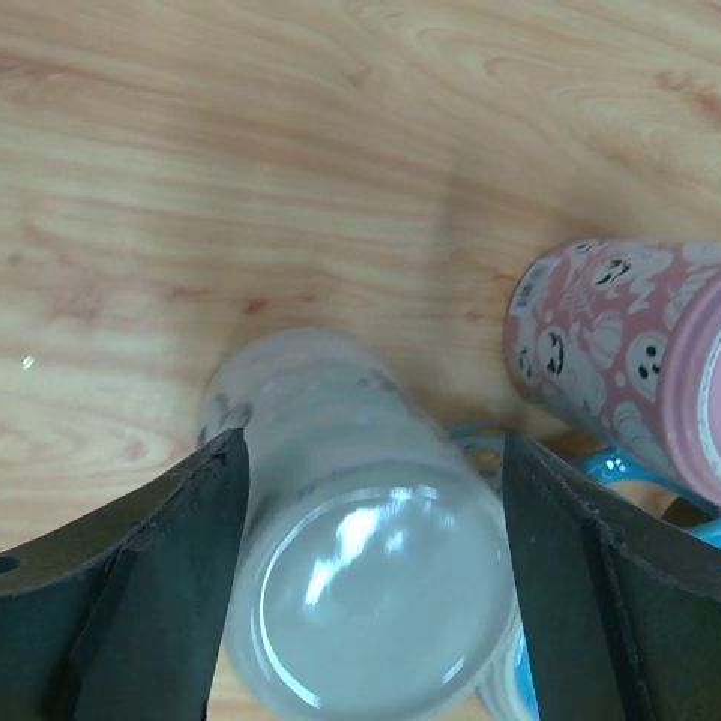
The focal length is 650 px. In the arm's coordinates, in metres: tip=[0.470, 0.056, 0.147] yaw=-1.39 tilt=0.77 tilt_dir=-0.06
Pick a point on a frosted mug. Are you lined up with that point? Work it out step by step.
Frosted mug: pixel (355, 558)
Going straight down, the gripper lands at: (370, 439)
Gap right in the picture ~ -0.005 m
Gap up in the picture ~ -0.024 m
Picture right, in the arm's axes = (cos(yaw), sin(yaw)) = (cos(-1.39), sin(-1.39)) = (0.180, -0.984)
Picture up, in the arm's axes = (-sin(yaw), cos(yaw)) = (0.984, 0.180)
Move = gap right * picture right + gap up * picture up = -0.005 * (0.180, -0.984) + (-0.024) * (0.984, 0.180) = (-0.025, 0.001) m
Goal = tip + move = (0.470, 0.056) + (-0.025, 0.001) = (0.445, 0.057) m
Length of the move = sqrt((-0.025)**2 + 0.001**2) = 0.025 m
Lined up (within 0.02 m)? 0.025 >= 0.02, so no
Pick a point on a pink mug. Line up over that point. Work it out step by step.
Pink mug: pixel (693, 368)
Going straight down, the gripper lands at: (370, 439)
Gap right in the picture ~ 0.101 m
Gap up in the picture ~ 0.012 m
Picture right, in the arm's axes = (cos(yaw), sin(yaw)) = (cos(-1.39), sin(-1.39)) = (0.180, -0.984)
Picture up, in the arm's axes = (-sin(yaw), cos(yaw)) = (0.984, 0.180)
Move = gap right * picture right + gap up * picture up = 0.101 * (0.180, -0.984) + 0.012 * (0.984, 0.180) = (0.030, -0.097) m
Goal = tip + move = (0.470, 0.056) + (0.030, -0.097) = (0.500, -0.041) m
Length of the move = sqrt(0.030**2 + (-0.097)**2) = 0.102 m
Lined up before the move (within 0.02 m)? 0.102 >= 0.02, so no
